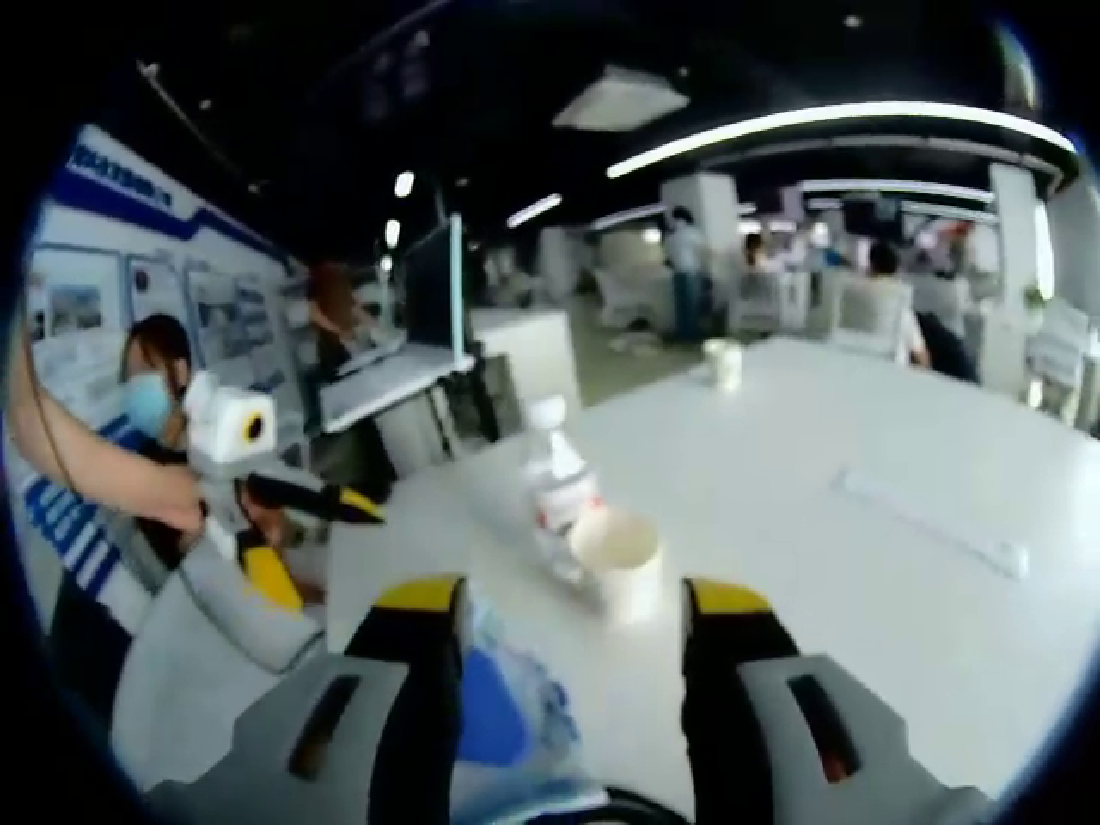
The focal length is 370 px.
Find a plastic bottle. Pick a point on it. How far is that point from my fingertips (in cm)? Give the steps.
Where the fingertips would meet: at (597, 570), depth ≈ 12.8 cm
Plastic bottle: at (559, 476), depth ≈ 27.1 cm
Forward = object depth − fingertip depth = 27.1 − 12.8 = 14.3 cm
Right of the fingertips ≈ -1.7 cm
Down from the fingertips ≈ -1.4 cm
Straight-line distance = √(forward² + right² + down²) = √(14.3² + (-1.7)² + (-1.4)²) = 14.5 cm
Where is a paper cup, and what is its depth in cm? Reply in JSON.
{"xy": [612, 542], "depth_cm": 27.2}
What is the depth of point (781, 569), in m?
0.272
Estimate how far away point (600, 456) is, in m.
0.527
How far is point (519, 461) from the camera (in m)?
0.553
